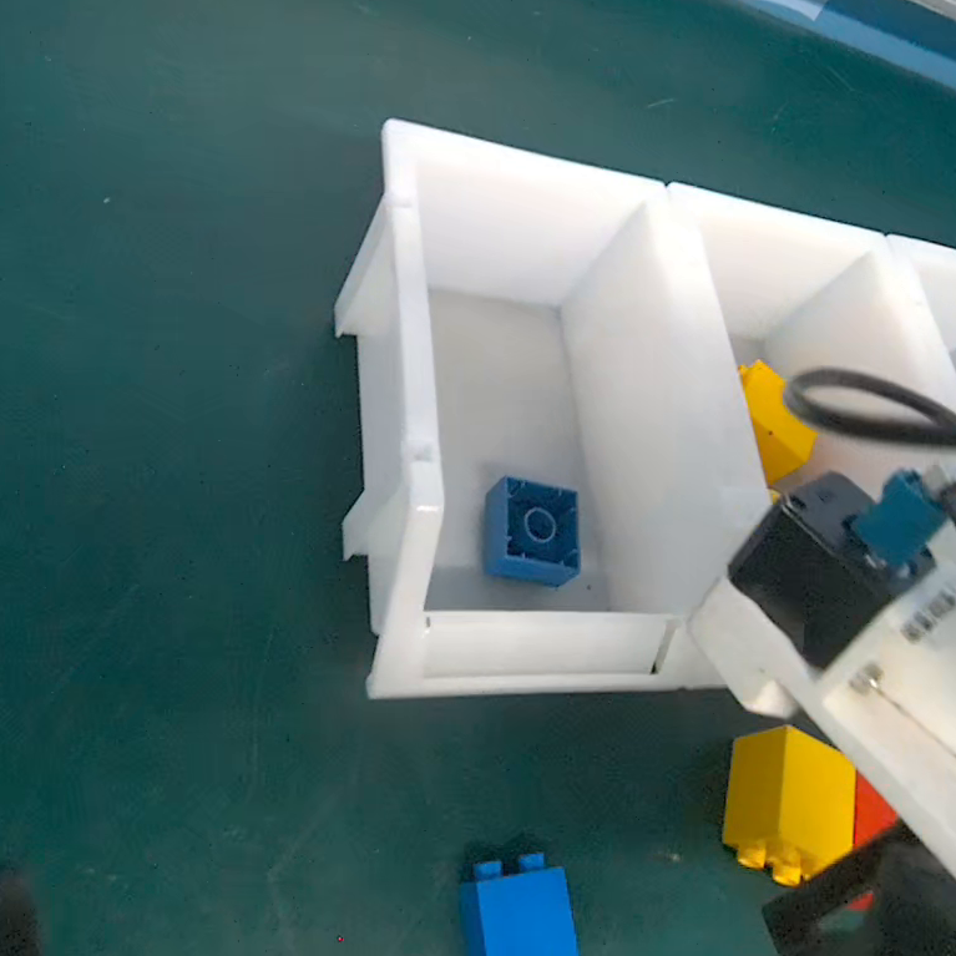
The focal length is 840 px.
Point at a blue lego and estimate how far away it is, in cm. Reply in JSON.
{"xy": [517, 909], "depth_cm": 25.7}
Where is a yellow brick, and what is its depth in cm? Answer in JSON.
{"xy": [792, 779], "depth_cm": 29.7}
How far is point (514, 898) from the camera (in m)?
0.258
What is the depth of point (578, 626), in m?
0.277
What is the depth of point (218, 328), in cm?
31.9
